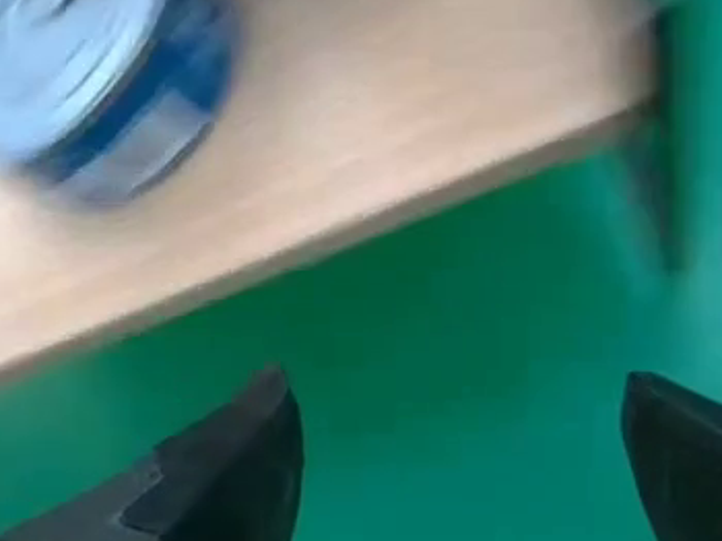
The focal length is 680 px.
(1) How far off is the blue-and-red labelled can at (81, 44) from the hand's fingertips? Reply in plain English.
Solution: Around 13.4 cm, I'd say.
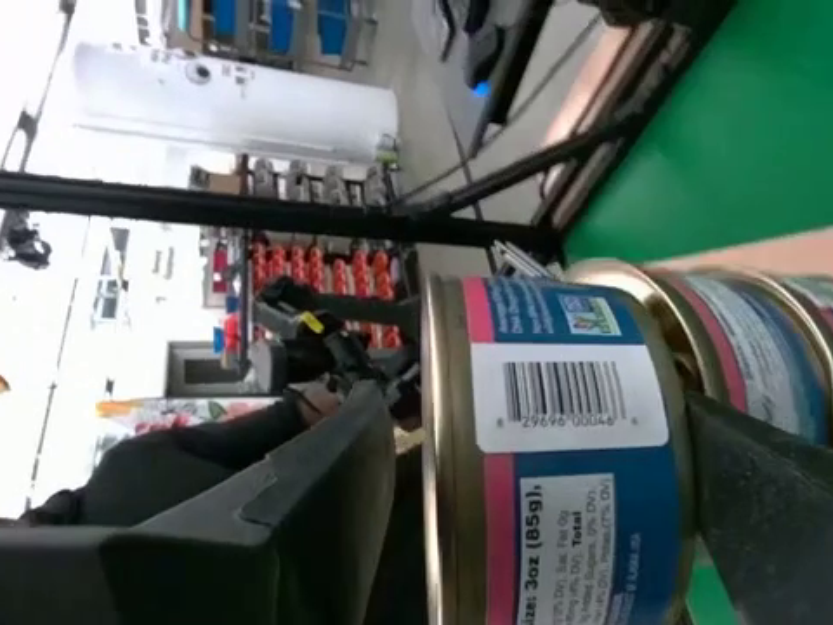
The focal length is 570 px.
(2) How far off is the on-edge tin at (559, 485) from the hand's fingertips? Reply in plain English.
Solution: Around 2.3 cm, I'd say.
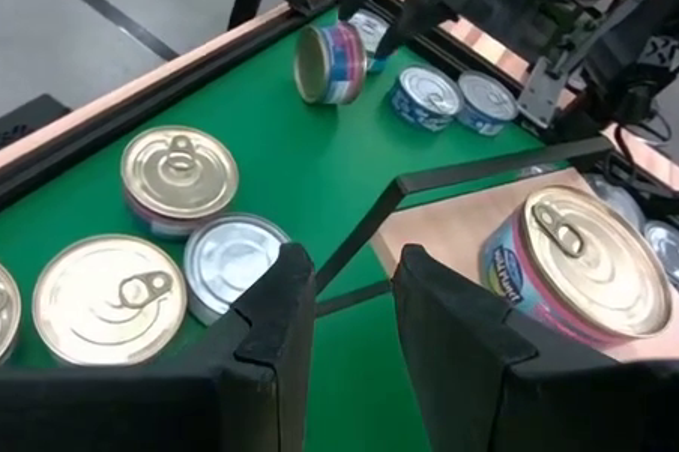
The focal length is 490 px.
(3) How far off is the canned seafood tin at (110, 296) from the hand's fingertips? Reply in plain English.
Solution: Around 23.4 cm, I'd say.
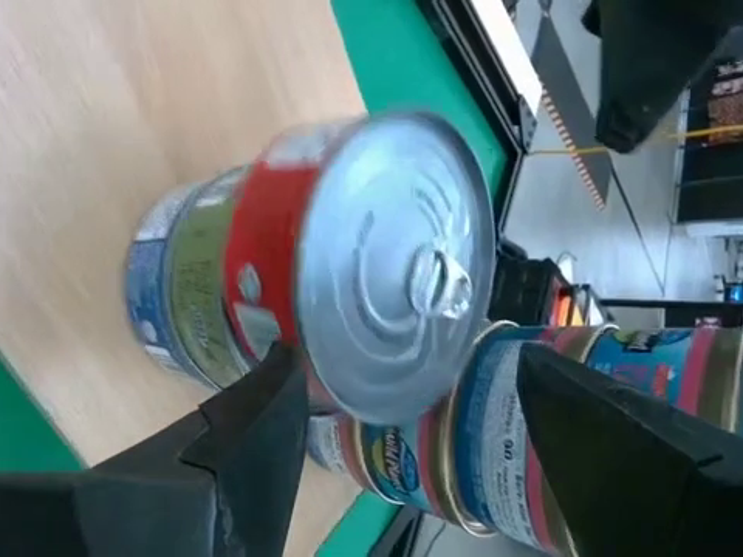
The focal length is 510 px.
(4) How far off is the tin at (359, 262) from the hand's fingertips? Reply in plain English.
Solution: Around 3.1 cm, I'd say.
